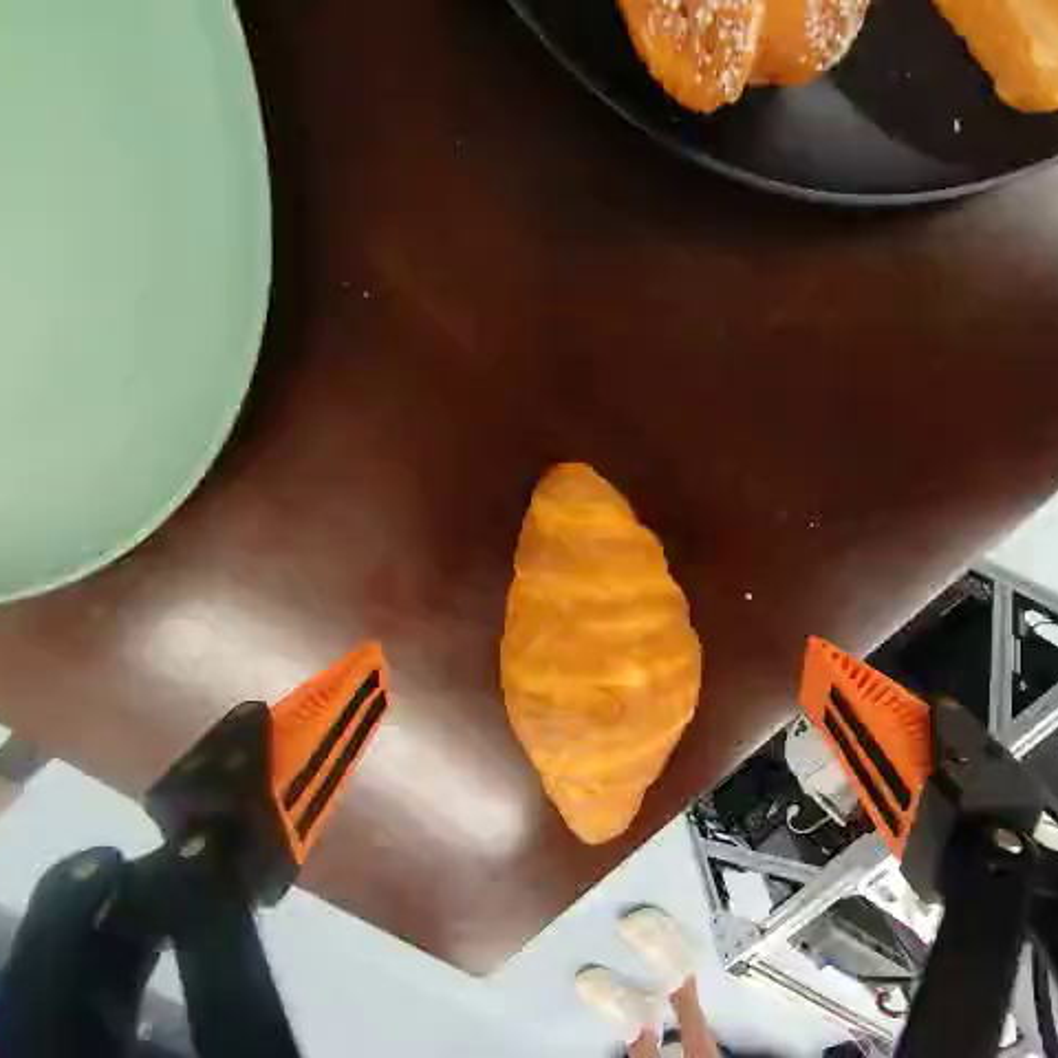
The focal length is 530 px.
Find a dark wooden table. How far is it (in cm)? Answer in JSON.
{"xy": [422, 397], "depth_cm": 17.2}
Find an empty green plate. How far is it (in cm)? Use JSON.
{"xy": [58, 287], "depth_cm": 14.7}
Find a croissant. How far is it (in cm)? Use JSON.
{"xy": [600, 653], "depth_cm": 15.9}
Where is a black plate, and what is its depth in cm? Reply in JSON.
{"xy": [873, 166], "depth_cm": 15.2}
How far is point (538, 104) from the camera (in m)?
0.148
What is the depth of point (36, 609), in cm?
18.7
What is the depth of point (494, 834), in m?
0.235
